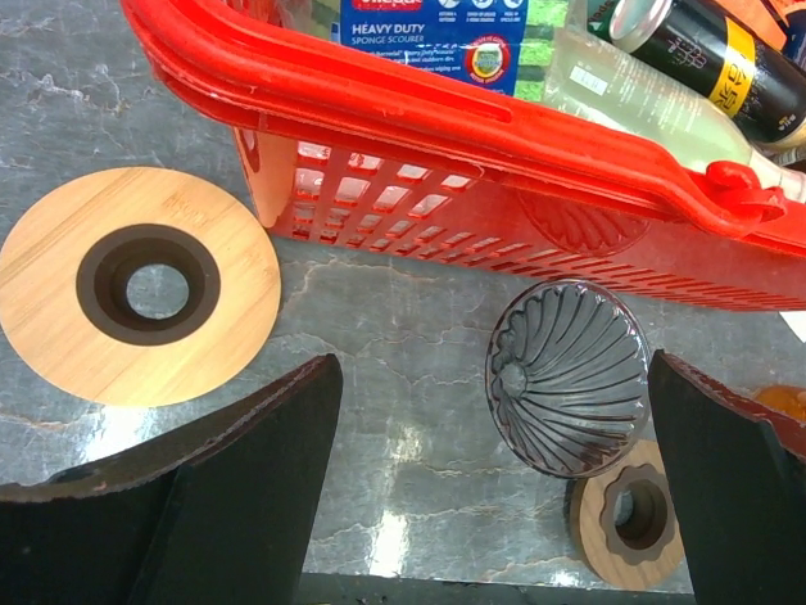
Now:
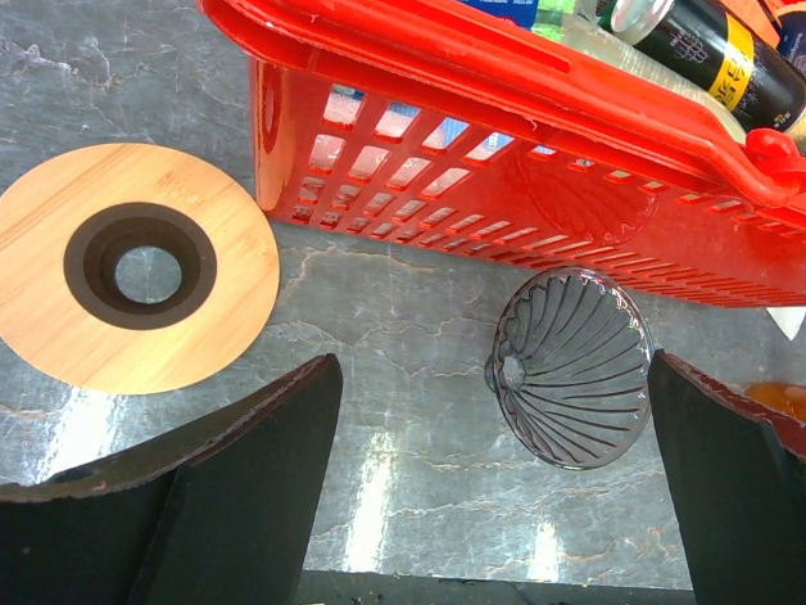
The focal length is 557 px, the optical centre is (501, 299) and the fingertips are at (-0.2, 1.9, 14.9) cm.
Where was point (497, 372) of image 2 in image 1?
[490, 384]
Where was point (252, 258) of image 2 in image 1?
[254, 274]
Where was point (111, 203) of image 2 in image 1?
[119, 225]
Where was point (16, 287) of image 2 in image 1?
[32, 307]
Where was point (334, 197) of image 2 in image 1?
[327, 216]
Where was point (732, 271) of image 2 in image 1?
[730, 280]
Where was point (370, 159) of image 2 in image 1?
[352, 186]
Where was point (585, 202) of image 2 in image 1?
[574, 219]
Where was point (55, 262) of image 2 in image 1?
[68, 283]
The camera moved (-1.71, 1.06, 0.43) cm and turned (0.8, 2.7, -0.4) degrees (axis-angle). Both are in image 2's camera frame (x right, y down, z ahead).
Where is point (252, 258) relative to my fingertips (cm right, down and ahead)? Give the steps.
In image 1: (254, 274)
Lens distortion: small
Corrected for the turn = (254, 274) rotated by (-0.8, -2.7, 0.4) degrees = (222, 279)
Parallax in x = 222 - 252 = -30 px
Pixels from centre = 222 - 501 = -279 px
Depth = (focal length * move right - pixels from centre * move ahead) / parallax = (557 * (-1.71) - (-279) * 0.43) / (-30) = (-952.47 - (-119.97)) / (-30) = -832.5 / (-30) = 27.8 cm
Right of the camera = (x - centre x) * depth / focal length = (252 - 501) * 27.8 / 557 = -12.4 cm
Down from the camera = (y - centre y) * depth / focal length = (258 - 299) * 27.8 / 557 = -2.0 cm
From the fingertips = (right, down, depth) - fingertips = (-12.4, -2.0, 27.8) - (-0.2, 1.9, 14.9) = (-12.2, -3.9, 12.9) cm
Between the fingers? no
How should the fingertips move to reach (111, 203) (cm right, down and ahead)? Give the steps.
In image 1: (119, 225)
Lens distortion: small
Corrected for the turn = (119, 225) rotated by (-0.8, -2.7, 0.4) degrees = (80, 228)
Parallax in x = 80 - 111 = -31 px
Pixels from centre = 80 - 501 = -421 px
Depth = (focal length * move right - pixels from centre * move ahead) / parallax = (557 * (-1.71) - (-421) * 0.43) / (-31) = (-952.47 - (-181.03)) / (-31) = -771.44 / (-31) = 24.9 cm
Right of the camera: about -17.7 cm
Down from the camera: about -4.3 cm
From the fingertips = (right, down, depth) - fingertips = (-17.7, -4.3, 24.9) - (-0.2, 1.9, 14.9) = (-17.5, -6.2, 10.0) cm
Between the fingers? no
